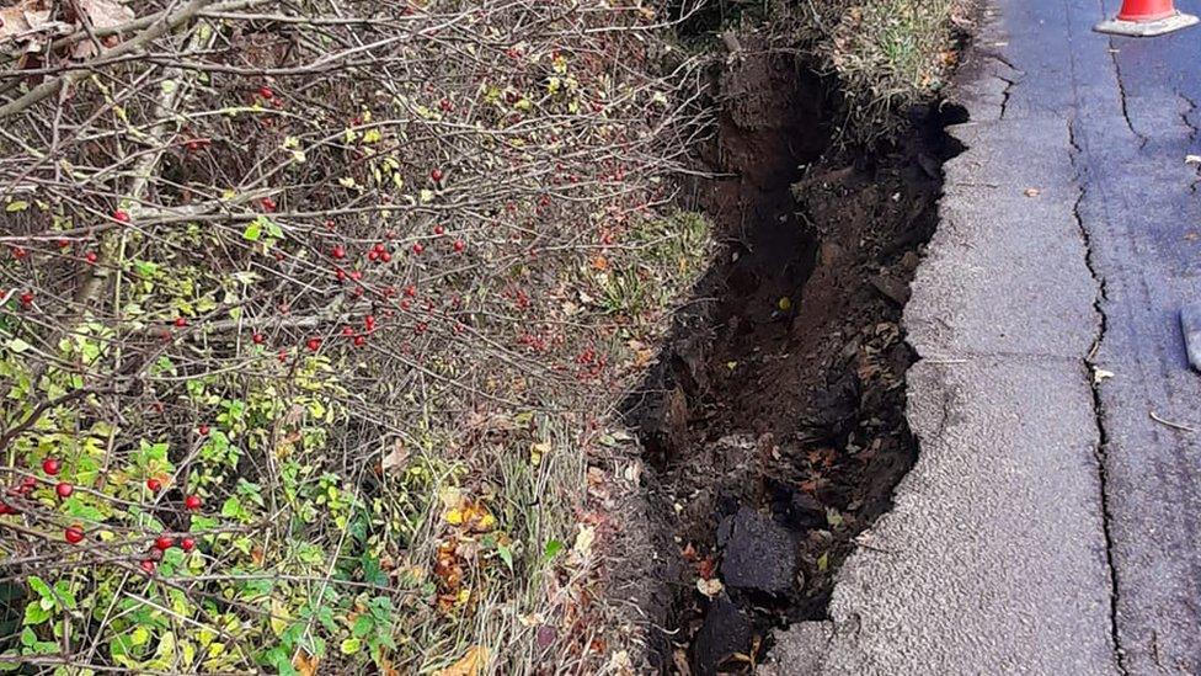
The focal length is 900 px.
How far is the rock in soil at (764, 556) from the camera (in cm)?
300.4
